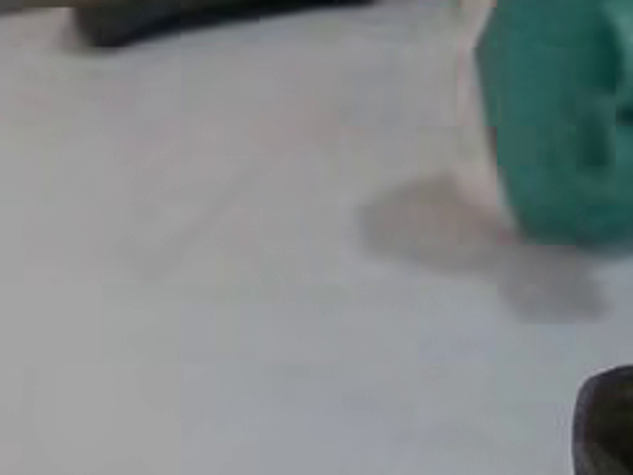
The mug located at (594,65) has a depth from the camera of 284 mm.
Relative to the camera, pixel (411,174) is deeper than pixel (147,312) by 86 mm.
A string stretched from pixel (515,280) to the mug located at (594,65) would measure 67 mm.
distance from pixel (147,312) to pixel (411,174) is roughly 130 mm
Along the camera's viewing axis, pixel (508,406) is 256 mm out.
